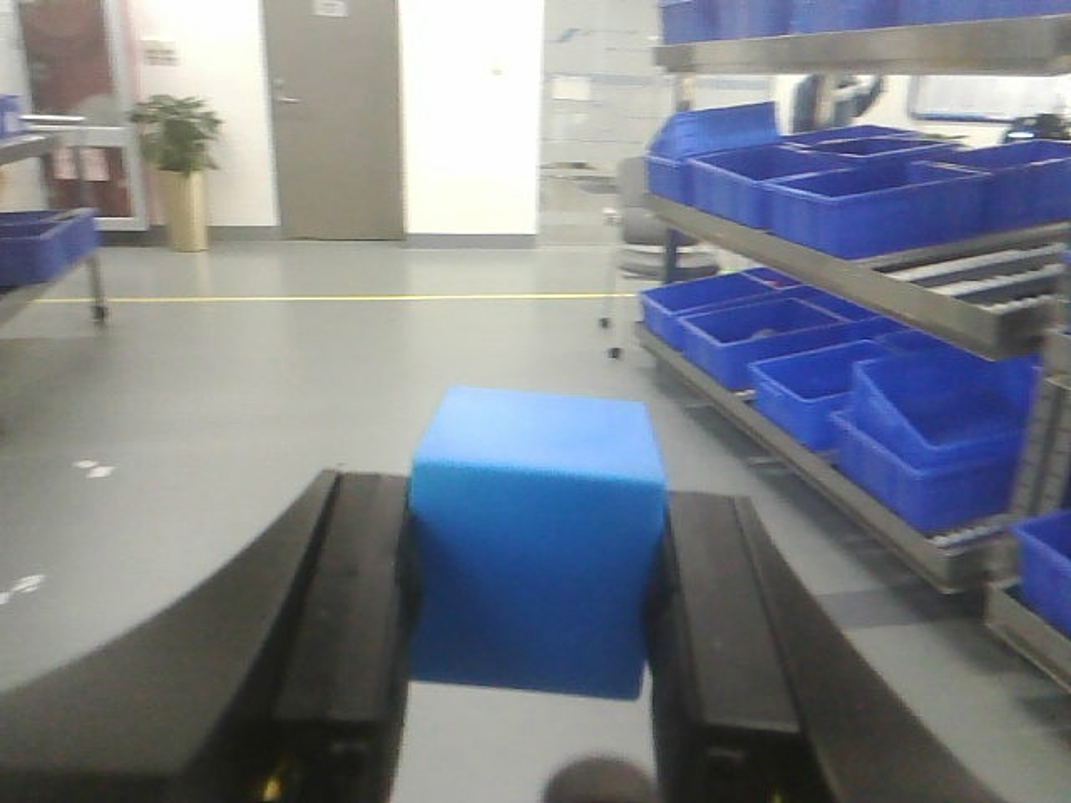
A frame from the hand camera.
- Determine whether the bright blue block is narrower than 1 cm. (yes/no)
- no
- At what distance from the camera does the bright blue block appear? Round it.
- 10 cm
